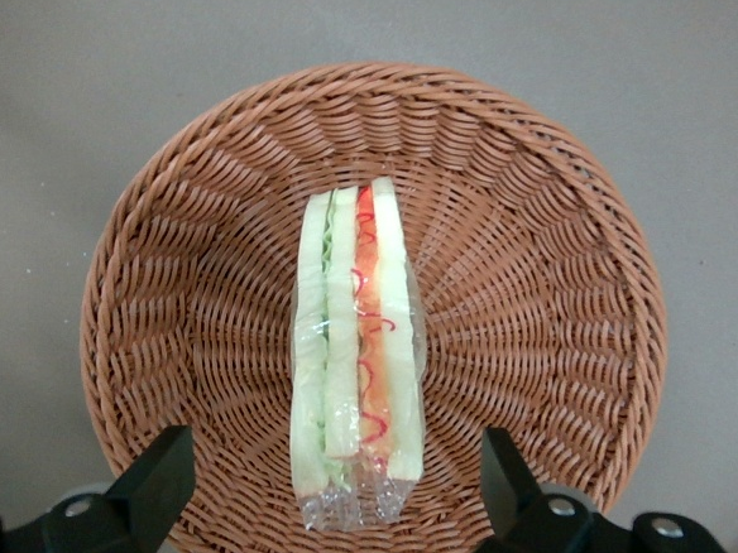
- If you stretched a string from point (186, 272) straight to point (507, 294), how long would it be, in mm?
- approximately 182 millimeters
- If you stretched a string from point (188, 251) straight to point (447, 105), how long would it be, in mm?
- approximately 157 millimeters
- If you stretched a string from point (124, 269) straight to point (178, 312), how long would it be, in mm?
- approximately 48 millimeters
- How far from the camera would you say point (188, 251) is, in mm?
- approximately 271 millimeters
